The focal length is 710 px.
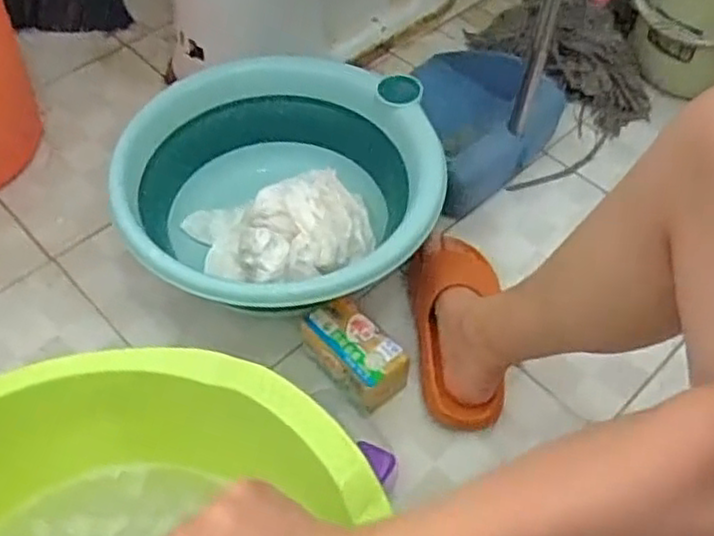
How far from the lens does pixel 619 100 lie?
3.428ft

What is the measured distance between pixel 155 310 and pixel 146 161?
17.4cm

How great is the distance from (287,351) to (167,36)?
0.596 metres

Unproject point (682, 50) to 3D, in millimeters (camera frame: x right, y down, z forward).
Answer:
(452, -302, 986)

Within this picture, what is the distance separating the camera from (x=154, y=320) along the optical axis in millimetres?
823

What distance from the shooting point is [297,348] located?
79.4 centimetres

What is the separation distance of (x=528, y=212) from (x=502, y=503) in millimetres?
601

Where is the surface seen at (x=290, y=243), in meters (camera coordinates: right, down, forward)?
(-0.074, -0.027, 0.786)

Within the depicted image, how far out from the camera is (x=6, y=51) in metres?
0.884

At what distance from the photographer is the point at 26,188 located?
0.929 metres

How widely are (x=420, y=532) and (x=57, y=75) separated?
37.12 inches

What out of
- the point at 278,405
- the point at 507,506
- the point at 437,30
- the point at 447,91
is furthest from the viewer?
the point at 437,30

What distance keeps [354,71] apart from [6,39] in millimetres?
434

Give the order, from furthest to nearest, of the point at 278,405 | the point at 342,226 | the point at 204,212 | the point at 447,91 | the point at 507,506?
the point at 447,91 > the point at 204,212 > the point at 342,226 > the point at 278,405 > the point at 507,506

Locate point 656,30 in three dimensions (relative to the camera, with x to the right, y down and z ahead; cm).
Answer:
(41.1, -32.6, 97.5)

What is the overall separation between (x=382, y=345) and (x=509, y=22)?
2.012 feet

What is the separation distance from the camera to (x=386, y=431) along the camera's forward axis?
0.752m

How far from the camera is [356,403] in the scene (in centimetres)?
75.5

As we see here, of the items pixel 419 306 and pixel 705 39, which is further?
pixel 705 39

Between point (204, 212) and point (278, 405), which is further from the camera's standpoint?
point (204, 212)

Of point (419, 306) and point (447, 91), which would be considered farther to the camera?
point (447, 91)

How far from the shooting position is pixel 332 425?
554 mm

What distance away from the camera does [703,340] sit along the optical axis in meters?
0.406
